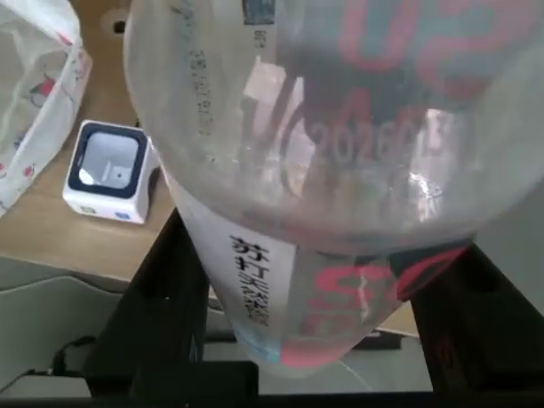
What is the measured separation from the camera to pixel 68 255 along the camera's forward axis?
18.69 inches

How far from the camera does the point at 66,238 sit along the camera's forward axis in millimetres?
480

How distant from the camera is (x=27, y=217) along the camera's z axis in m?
0.480

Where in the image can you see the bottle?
(362, 170)

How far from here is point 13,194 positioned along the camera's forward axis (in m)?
0.473

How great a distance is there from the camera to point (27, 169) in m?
0.472

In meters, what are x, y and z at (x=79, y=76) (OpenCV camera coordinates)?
(-0.274, -0.182, 0.522)

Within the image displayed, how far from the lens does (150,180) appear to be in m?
0.521

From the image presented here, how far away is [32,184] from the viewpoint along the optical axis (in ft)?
1.615

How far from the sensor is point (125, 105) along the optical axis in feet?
1.780
